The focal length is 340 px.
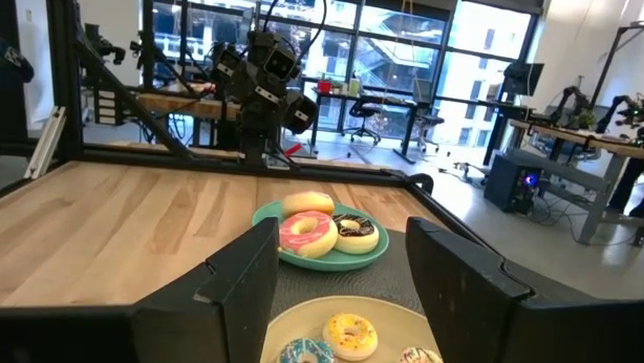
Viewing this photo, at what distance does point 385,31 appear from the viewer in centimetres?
447.0

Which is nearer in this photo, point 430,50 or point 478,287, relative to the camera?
point 478,287

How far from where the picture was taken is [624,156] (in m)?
2.381

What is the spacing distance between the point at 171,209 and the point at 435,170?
3.897 metres

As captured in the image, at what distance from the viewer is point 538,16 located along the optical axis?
14.548ft

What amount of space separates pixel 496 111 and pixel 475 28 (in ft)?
4.635

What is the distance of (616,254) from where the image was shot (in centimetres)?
254.4

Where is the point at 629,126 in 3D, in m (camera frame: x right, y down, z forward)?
(2.536, -0.454, 2.797)

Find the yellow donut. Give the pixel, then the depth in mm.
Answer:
[349, 332], 315 mm

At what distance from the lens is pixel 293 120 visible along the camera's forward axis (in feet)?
1.970

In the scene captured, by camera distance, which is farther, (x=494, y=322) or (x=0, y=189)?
(x=0, y=189)

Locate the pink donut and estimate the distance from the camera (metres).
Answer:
(305, 234), 0.452 metres

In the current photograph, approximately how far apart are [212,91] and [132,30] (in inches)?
52.59

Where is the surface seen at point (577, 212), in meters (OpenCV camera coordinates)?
(2.397, 0.290, 3.187)

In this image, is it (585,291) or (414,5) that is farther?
(414,5)

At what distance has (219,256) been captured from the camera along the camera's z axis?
0.078 metres

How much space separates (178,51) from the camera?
11.598ft

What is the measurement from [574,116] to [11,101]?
4.502 metres

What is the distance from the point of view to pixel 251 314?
0.248 feet
